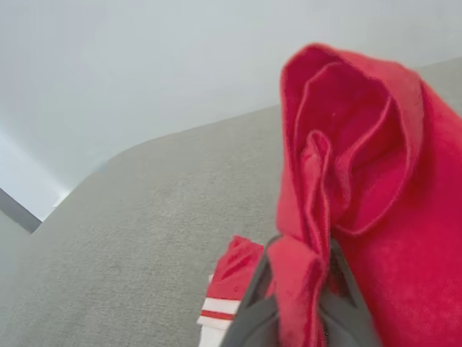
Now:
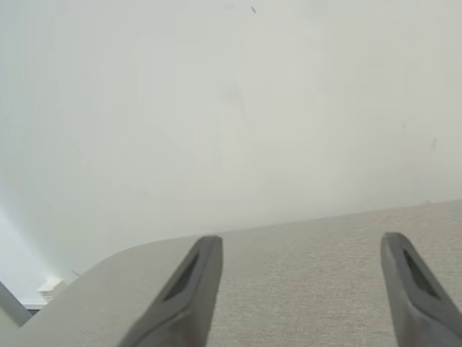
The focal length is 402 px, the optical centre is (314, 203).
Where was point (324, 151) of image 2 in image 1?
[318, 24]
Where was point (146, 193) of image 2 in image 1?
[138, 91]
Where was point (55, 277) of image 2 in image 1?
[64, 189]
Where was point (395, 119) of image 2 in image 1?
out of view
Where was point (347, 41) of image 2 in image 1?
out of view
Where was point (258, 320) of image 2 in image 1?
[256, 186]
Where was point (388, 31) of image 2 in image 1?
out of view
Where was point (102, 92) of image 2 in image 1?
out of view
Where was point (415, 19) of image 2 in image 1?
out of view
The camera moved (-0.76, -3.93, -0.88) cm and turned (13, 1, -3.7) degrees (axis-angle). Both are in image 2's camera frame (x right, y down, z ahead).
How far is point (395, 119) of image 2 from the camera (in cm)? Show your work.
Match in image 1: out of view, so can't triangulate
Depth: about 54.9 cm
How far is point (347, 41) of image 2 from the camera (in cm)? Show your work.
Match in image 1: out of view, so can't triangulate
Depth: about 51.9 cm
